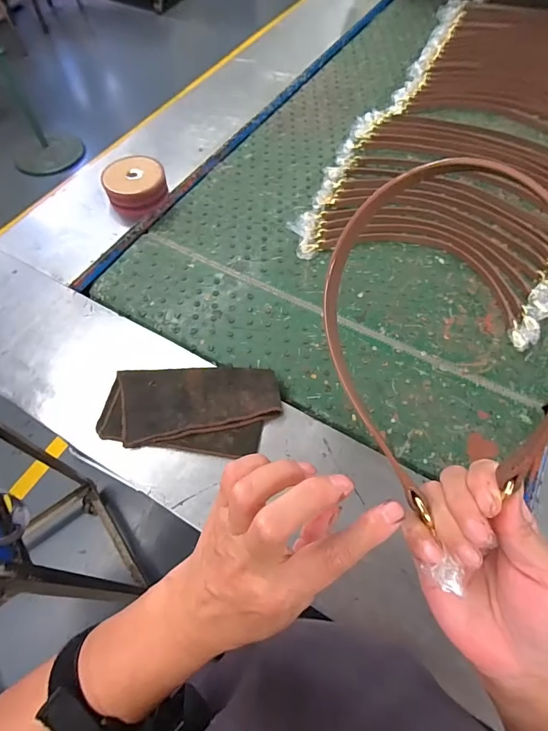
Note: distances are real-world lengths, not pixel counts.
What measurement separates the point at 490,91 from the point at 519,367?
34.16 inches

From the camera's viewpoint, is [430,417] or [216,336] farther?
[216,336]

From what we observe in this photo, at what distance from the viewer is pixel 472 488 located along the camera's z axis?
229mm

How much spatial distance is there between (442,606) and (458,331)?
0.529 metres

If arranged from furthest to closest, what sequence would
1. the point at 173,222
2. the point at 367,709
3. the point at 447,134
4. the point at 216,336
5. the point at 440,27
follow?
1. the point at 440,27
2. the point at 447,134
3. the point at 173,222
4. the point at 216,336
5. the point at 367,709

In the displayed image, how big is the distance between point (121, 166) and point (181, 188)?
0.129 metres

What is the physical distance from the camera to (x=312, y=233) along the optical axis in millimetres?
777

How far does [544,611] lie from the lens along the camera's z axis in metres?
0.217

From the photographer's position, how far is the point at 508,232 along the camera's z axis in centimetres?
78.8

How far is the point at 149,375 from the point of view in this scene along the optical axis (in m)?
0.608

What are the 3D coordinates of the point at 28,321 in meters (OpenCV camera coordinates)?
(-0.416, -0.075, 0.679)

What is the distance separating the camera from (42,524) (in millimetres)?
1232

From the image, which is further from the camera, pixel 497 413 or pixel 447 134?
pixel 447 134

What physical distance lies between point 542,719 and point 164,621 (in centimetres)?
22.8

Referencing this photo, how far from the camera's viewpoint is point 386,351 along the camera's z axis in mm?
666

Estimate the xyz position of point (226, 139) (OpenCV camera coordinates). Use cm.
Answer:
(-11.1, -52.7, 93.5)

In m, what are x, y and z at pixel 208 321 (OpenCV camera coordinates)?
(-0.115, -0.077, 0.701)

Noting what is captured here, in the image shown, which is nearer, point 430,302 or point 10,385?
point 10,385

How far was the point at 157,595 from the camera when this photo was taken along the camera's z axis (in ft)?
0.869

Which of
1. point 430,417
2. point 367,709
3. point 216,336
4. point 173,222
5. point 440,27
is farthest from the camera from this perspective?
point 440,27

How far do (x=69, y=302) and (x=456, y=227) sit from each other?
73.9 cm

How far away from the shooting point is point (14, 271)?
73.8 centimetres

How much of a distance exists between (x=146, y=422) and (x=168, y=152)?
0.654m
